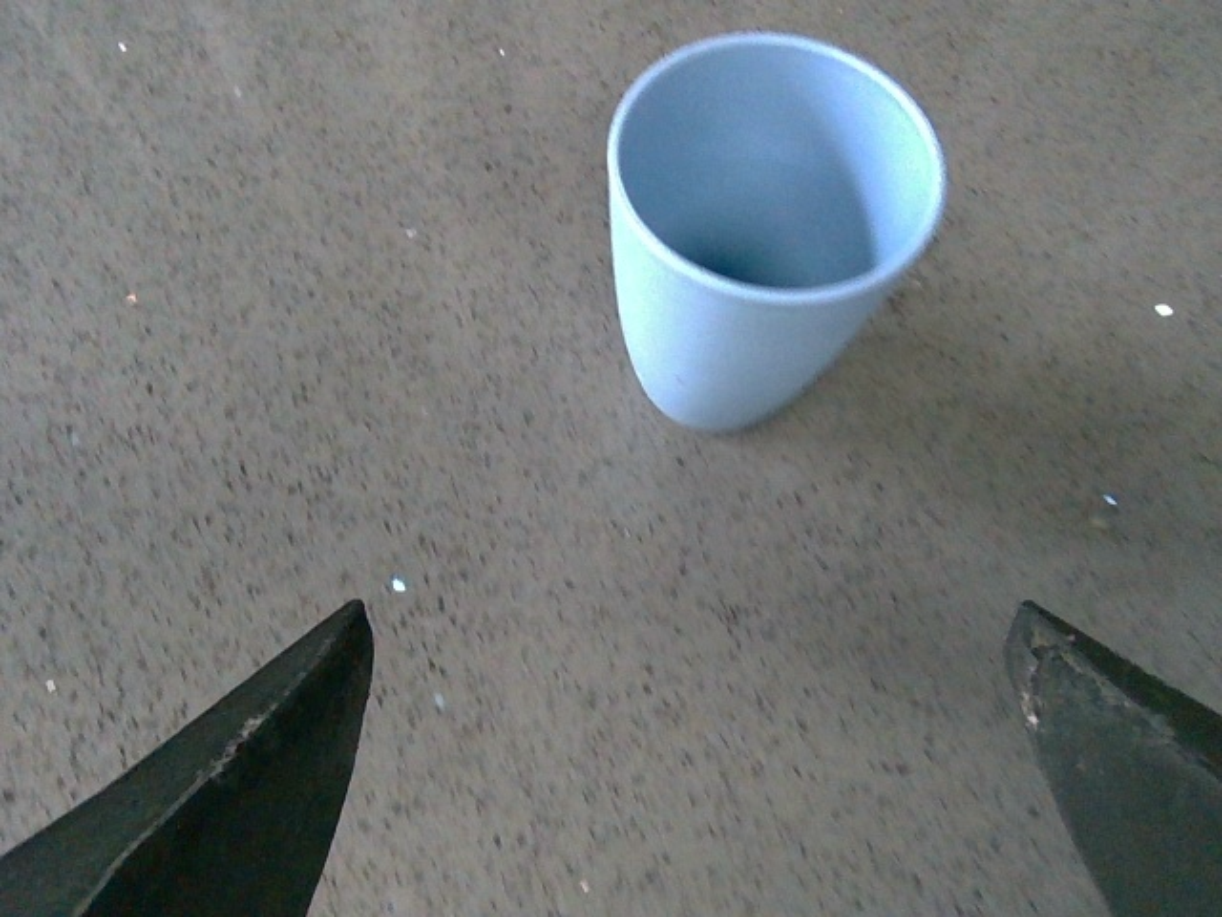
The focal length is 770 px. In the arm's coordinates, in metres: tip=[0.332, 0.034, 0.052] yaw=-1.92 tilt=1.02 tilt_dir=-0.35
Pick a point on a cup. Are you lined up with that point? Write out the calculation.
Cup: pixel (778, 170)
Going straight down, the gripper lands at: (623, 765)
Gap right in the image ~ 0.039 m
Gap up in the image ~ 0.150 m
Image right, in the arm's axes = (cos(yaw), sin(yaw)) = (cos(-1.92), sin(-1.92)) = (-0.342, -0.940)
Image up, in the arm's axes = (-sin(yaw), cos(yaw)) = (0.940, -0.342)
Move = gap right * image right + gap up * image up = 0.039 * (-0.342, -0.940) + 0.150 * (0.940, -0.342) = (0.128, -0.088) m
New position = tip + move = (0.332, 0.034) + (0.128, -0.088) = (0.460, -0.054) m
Length of the move = sqrt(0.128**2 + (-0.088)**2) = 0.155 m
Lined up (within 0.02 m)? 0.155 >= 0.02, so no
